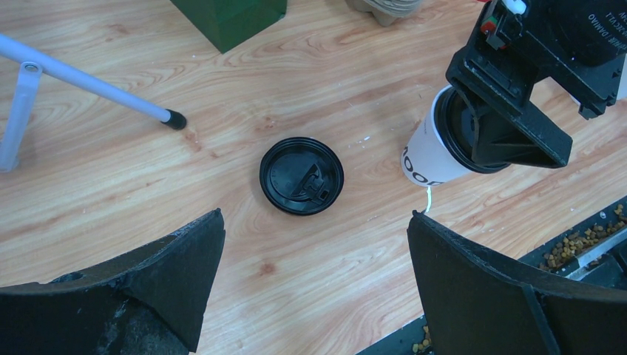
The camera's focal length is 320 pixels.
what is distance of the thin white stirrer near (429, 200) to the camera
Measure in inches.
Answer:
15.4
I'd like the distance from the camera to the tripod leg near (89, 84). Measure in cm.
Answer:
25.5
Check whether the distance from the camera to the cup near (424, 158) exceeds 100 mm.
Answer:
Yes
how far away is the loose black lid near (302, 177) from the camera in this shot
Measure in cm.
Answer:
36.2
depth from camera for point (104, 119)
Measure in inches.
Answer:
14.2
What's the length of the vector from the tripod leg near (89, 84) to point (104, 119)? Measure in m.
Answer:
0.119
